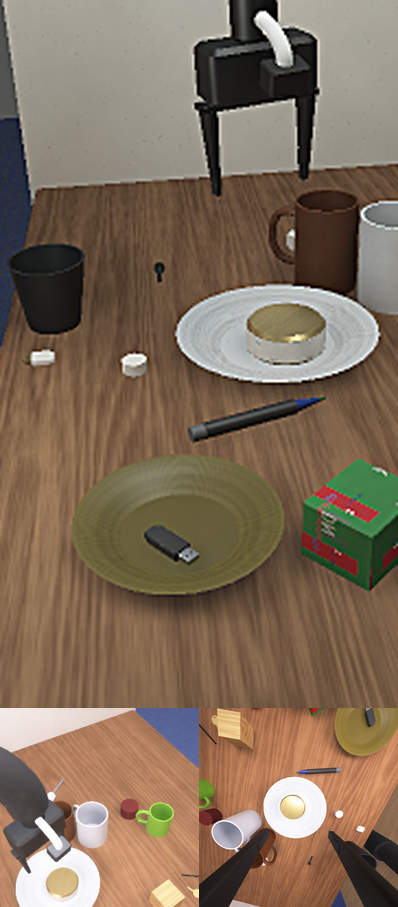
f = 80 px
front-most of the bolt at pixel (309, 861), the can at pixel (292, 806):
The can
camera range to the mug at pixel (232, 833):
28.1cm
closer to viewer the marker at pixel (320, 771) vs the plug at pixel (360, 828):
The marker
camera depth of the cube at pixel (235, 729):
20.9cm
